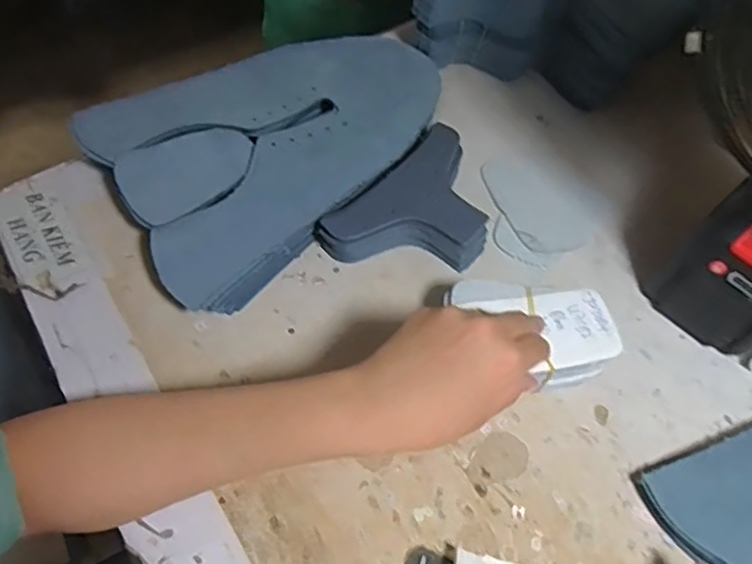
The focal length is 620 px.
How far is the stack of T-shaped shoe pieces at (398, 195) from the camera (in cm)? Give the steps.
Opposite edges: (323, 249), (458, 134)
Real span ~ 13.5 cm
Apparent span = sqrt((458 - 323)**2 + (249 - 134)**2) = 177 px
Depth = focal length * real span / apparent span = 620 * 13.5 / 177 = 47.3 cm
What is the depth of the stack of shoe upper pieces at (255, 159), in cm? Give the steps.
Opposite edges: (139, 224), (427, 57)
Real span ~ 27.0 cm
Apparent span = sqrt((427 - 139)**2 + (224 - 57)**2) = 333 px
Depth = focal length * real span / apparent span = 620 * 27.0 / 333 = 50.3 cm
